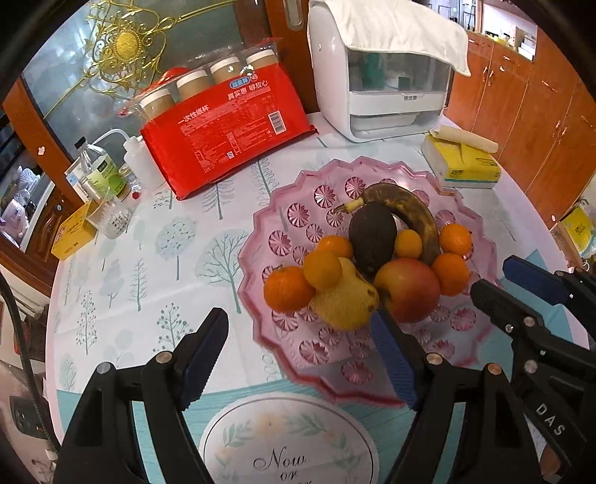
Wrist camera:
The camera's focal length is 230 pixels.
Between the spot at pixel [215, 90] and the yellow pear at [345, 302], what's closest to the camera? the yellow pear at [345, 302]
Between the red apple at [408, 289] and the spot at pixel [426, 367], what's closest to the camera? the spot at pixel [426, 367]
Between the spot at pixel [109, 199] and the dark banana at [410, 209], what's closest to the camera? the dark banana at [410, 209]
Between the yellow tissue pack at [462, 164] and the spot at pixel [465, 259], what's closest to the camera? the spot at pixel [465, 259]
Between the dark avocado at [373, 235] and the spot at pixel [123, 375], what's closest to the camera? the spot at pixel [123, 375]
Between the spot at pixel [179, 395] and the spot at pixel [132, 152], what's closest to the camera? the spot at pixel [179, 395]
Estimate how far the dark banana at [410, 209] lies from the yellow pear at [345, 302] in the physical scene. roughly 13.8 cm
